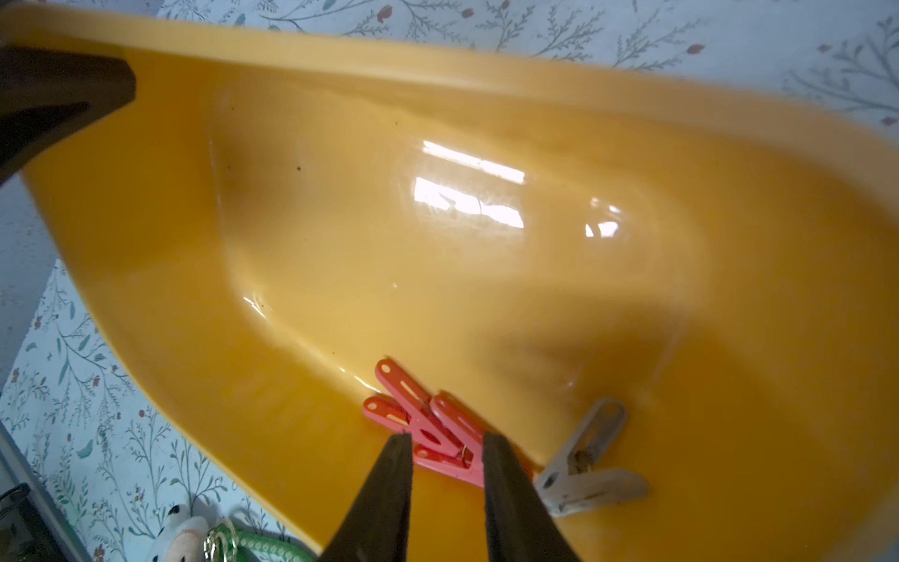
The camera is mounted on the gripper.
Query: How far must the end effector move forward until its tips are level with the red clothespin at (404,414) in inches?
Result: 2.1
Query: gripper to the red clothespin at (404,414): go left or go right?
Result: left
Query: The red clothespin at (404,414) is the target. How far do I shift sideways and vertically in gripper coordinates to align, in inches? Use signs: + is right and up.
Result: (-0.9, -1.8)
